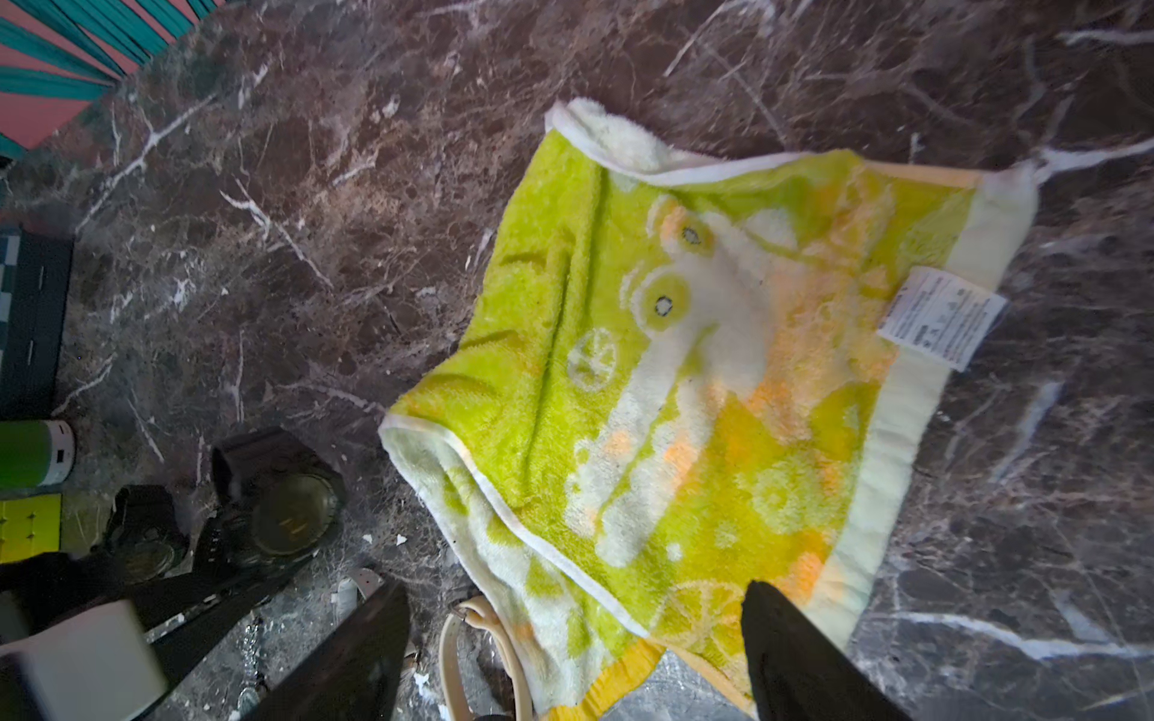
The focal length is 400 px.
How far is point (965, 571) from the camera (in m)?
0.160
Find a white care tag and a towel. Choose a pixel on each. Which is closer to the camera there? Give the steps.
White care tag: at (942, 316), depth ≈ 16.7 cm
Towel: at (624, 349), depth ≈ 20.7 cm
Compare the depths: 16.7 < 20.7
Closer: white care tag
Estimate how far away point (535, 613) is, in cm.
21.2
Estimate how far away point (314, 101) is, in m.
0.316
